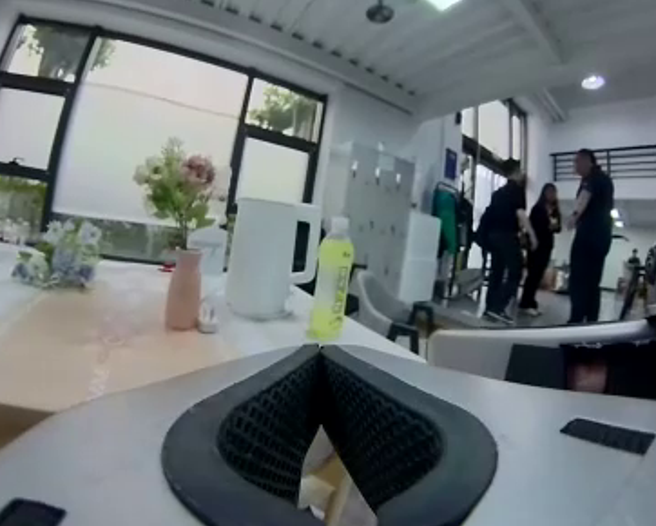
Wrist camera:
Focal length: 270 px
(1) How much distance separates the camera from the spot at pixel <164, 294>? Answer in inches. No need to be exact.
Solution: approximately 22 inches
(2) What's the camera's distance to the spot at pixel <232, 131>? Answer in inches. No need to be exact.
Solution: approximately 98 inches
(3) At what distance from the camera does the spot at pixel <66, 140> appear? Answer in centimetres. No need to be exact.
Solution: approximately 170 centimetres
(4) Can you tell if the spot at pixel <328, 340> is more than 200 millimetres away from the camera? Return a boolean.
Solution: true
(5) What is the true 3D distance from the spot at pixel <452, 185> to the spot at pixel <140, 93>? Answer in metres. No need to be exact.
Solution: approximately 3.95 metres
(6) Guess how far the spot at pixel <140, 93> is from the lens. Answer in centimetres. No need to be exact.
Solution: approximately 196 centimetres
